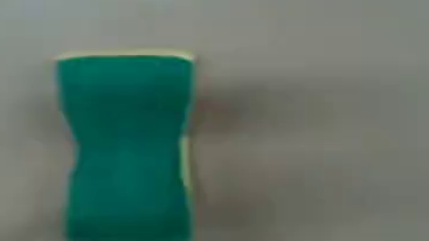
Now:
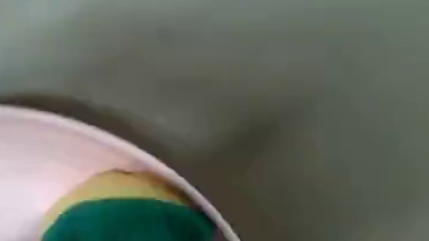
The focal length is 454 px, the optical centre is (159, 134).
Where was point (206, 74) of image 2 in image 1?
out of view
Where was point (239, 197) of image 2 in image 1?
out of view
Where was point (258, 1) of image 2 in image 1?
out of view
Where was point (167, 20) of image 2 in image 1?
out of view
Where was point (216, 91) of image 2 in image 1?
out of view
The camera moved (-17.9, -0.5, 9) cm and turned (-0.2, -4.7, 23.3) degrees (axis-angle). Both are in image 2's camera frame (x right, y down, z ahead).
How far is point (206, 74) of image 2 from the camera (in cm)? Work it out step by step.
Match in image 1: out of view, so can't triangulate
Depth by eye ≈ 15.9 cm
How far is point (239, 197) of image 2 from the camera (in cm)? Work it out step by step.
Match in image 1: out of view, so can't triangulate
Depth by eye ≈ 16.9 cm
